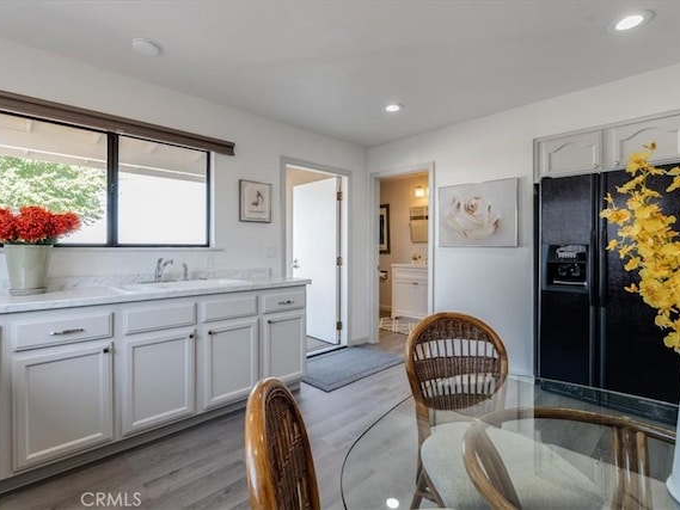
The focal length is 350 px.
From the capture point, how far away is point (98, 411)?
1.91 m

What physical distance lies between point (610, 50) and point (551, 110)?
29.7 inches

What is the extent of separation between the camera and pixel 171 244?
287cm

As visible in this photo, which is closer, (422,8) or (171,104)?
(422,8)

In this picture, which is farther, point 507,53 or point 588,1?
point 507,53

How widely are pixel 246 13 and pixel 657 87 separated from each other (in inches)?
114

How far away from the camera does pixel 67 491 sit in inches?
68.9

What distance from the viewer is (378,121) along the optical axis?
3.59m

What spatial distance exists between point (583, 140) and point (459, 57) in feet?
4.41

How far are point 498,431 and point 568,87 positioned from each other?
2770 millimetres

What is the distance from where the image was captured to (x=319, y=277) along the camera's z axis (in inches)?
178

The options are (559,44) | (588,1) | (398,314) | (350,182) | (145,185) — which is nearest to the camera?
(588,1)

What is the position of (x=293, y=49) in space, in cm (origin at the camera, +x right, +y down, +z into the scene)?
(-30, -133, 227)

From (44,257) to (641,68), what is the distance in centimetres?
414

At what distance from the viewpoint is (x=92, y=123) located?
2.39m

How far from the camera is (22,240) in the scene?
6.31 ft

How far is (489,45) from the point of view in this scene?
2257 millimetres

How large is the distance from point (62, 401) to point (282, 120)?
2862 mm

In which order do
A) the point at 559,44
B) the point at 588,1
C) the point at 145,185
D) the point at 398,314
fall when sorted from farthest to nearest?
the point at 398,314 → the point at 145,185 → the point at 559,44 → the point at 588,1

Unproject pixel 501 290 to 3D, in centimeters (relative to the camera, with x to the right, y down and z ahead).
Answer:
(152, 34, 336)

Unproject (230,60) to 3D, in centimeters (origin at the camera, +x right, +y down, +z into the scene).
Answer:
(-75, -133, 240)

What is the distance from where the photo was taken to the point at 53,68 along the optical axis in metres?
2.28

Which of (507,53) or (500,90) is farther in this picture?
(500,90)
